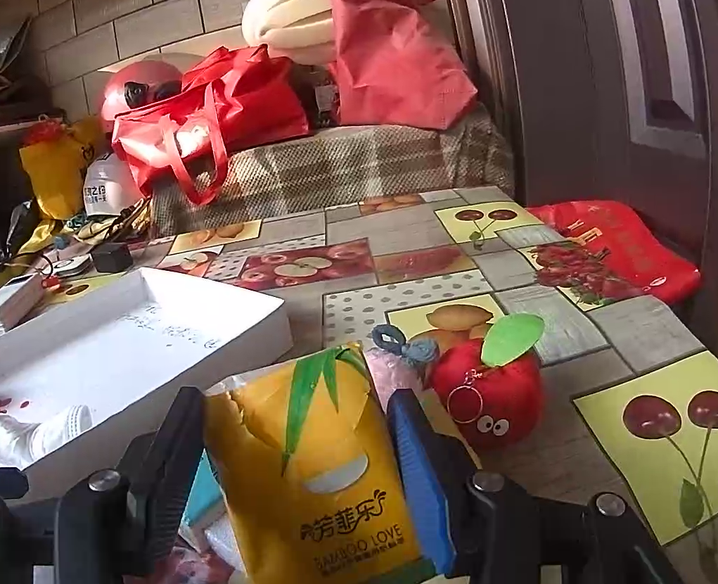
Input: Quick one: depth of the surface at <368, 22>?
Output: 690 millimeters.
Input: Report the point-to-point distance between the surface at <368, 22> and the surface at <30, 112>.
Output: 942 millimeters.
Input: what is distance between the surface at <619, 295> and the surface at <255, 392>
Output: 331 millimeters.
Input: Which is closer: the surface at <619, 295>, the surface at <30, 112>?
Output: The surface at <619, 295>.
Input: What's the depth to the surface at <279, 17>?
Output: 744 millimeters.
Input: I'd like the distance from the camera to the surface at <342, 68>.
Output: 726 millimeters.
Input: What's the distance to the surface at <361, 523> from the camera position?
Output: 95 millimeters.
